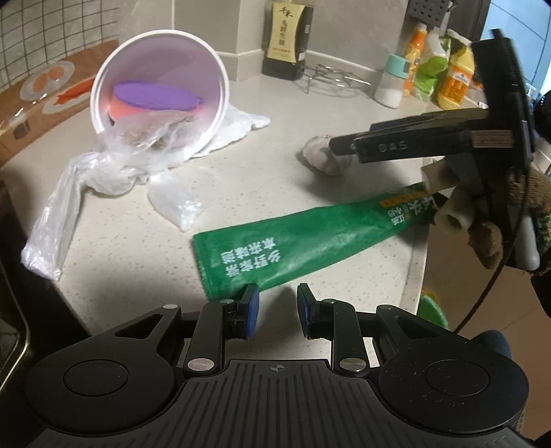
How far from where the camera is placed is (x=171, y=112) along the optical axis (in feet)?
0.736

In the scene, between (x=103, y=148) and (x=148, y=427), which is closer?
(x=148, y=427)

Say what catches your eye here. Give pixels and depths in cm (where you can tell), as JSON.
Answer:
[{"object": "pale counter", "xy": [241, 193], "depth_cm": 23.9}, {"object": "white foam cup", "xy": [157, 86], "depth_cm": 23.8}, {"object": "crumpled clear plastic bag", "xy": [114, 162]}, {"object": "green snack wrapper", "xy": [292, 241], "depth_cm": 18.6}]

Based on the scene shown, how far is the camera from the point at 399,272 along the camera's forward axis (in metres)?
0.200

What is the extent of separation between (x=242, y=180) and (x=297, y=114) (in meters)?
0.187

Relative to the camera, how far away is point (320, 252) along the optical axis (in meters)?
0.187

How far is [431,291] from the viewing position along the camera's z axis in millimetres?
522

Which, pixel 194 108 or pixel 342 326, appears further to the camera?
pixel 194 108

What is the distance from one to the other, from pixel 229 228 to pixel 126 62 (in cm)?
20.6

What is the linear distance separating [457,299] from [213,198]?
0.602 metres

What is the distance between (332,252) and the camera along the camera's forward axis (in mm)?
191

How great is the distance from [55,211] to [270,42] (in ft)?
1.640

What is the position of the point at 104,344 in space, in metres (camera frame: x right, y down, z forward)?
(-0.053, 0.036, 0.060)

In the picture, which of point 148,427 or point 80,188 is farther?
point 80,188

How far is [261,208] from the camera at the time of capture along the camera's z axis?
0.230m

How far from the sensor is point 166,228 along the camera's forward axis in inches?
7.98

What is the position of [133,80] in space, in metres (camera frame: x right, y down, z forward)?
(-0.160, -0.163, 0.220)

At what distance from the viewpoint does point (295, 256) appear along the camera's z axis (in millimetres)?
182
